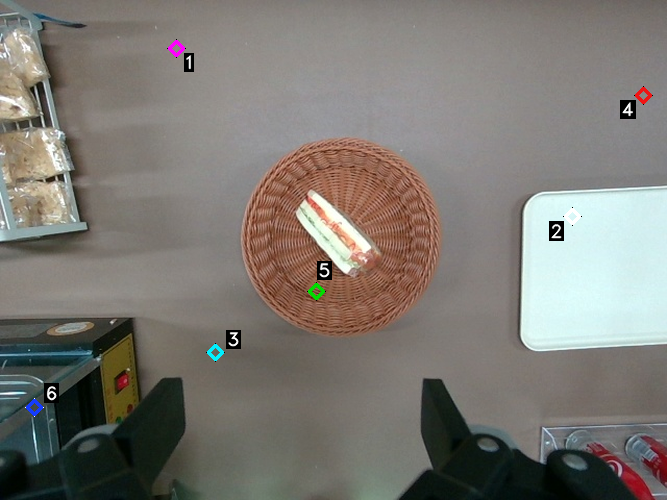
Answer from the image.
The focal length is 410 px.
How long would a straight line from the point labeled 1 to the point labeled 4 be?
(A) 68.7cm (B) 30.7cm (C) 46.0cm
A
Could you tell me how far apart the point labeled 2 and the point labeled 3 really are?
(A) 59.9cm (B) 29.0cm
A
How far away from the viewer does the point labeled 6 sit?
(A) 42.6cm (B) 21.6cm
A
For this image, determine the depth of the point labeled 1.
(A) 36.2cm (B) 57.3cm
B
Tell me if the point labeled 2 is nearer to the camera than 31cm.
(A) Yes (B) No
B
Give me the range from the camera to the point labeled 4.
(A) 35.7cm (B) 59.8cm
B
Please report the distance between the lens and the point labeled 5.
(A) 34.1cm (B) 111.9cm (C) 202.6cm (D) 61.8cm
D
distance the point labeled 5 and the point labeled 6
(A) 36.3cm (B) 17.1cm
A
